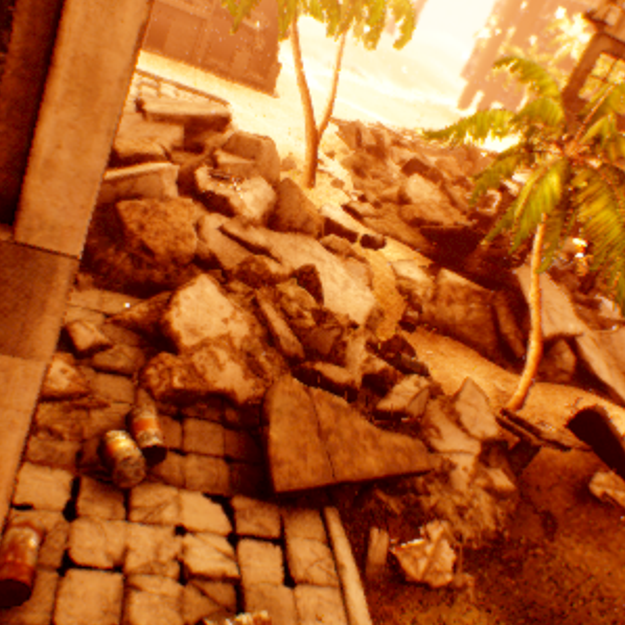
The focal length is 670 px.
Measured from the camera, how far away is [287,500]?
1192 centimetres

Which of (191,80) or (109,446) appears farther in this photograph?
(191,80)

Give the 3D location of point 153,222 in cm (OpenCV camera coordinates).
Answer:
(-362, -209, 1513)

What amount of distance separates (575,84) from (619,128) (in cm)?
233

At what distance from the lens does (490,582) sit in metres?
12.7

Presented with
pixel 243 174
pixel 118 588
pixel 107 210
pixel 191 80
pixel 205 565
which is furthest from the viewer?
pixel 191 80

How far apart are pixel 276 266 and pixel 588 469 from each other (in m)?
9.43

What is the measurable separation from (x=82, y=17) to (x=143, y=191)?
42.7 ft

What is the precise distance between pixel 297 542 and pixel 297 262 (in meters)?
9.15

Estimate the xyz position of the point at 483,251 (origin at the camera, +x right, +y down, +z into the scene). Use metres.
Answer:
(5.78, -2.11, 22.48)

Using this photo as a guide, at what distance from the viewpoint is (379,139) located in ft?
124

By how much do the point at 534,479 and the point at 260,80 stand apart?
102 ft

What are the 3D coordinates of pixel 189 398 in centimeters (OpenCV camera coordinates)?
(-233, 158, 1279)

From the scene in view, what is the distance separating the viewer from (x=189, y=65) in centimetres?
3874

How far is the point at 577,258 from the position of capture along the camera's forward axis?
3142cm

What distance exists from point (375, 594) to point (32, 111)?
32.9ft

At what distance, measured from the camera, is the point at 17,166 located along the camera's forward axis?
122 inches

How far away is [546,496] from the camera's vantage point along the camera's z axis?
16.4 metres

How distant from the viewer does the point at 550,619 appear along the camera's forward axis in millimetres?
13347

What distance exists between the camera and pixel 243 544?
1065cm

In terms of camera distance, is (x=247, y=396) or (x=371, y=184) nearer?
(x=247, y=396)

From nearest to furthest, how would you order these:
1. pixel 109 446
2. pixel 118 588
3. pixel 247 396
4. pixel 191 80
pixel 118 588
pixel 109 446
pixel 247 396
pixel 191 80

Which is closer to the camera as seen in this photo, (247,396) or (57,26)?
(57,26)
